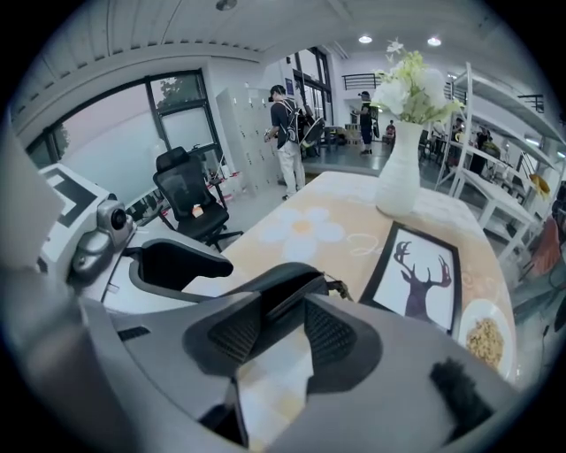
more remote of the surface at column 333, row 146 and the surface at column 205, row 125 = the surface at column 333, row 146
depth reading for the surface at column 166, row 171 = 101 centimetres
the surface at column 371, row 152 distance from viewpoint = 314 centimetres
the surface at column 270, row 152 vs the surface at column 189, row 287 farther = the surface at column 270, row 152
distance from camera to the surface at column 216, row 131 = 192 centimetres
